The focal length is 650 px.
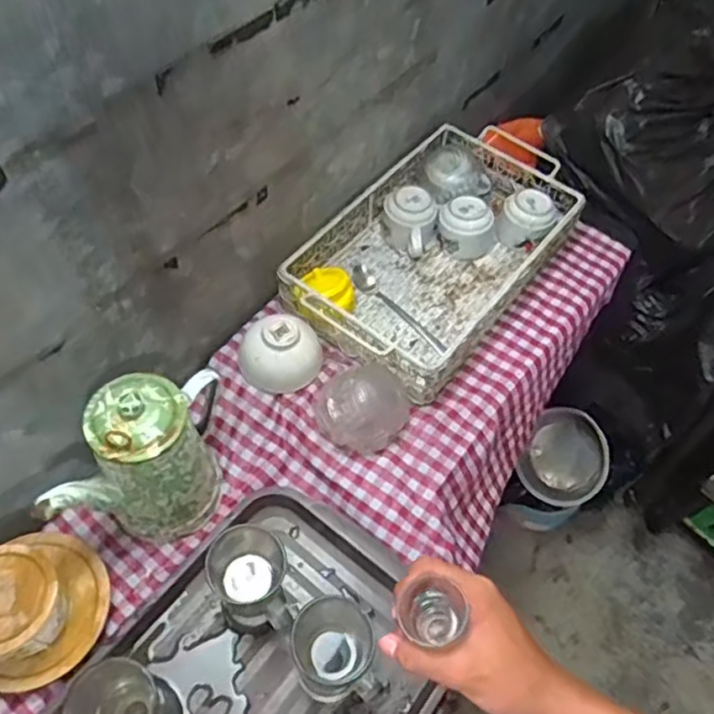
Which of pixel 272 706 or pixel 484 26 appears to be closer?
pixel 272 706

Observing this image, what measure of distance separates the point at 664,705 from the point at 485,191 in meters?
1.191

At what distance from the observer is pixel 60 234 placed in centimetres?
55.1

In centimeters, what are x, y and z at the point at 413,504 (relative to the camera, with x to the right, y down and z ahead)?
(6.7, 17.5, 76.8)

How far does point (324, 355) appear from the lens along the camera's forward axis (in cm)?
88.2

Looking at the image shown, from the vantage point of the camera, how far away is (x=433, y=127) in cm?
106.6

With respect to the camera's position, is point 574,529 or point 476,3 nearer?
point 476,3

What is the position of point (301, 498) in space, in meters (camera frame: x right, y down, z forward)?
(-0.067, 0.172, 0.786)

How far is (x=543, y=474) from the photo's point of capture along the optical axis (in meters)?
1.494

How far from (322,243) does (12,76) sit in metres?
0.519

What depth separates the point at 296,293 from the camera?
0.853 metres

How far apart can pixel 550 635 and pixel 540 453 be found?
0.420 m

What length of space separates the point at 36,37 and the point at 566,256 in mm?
783

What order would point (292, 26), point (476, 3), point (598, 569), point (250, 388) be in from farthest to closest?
1. point (598, 569)
2. point (476, 3)
3. point (250, 388)
4. point (292, 26)

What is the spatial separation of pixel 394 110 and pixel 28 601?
2.500 feet

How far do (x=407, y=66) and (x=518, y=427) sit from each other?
0.522 m

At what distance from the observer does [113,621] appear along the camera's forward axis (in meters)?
0.707

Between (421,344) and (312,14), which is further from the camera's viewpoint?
(421,344)

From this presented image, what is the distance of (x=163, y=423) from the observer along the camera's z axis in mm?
627

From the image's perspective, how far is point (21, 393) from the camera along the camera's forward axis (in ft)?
2.068

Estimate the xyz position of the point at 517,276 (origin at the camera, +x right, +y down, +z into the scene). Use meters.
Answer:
(0.216, -0.108, 0.872)

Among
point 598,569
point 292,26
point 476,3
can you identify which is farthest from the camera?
point 598,569

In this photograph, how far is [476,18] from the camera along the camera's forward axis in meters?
0.973
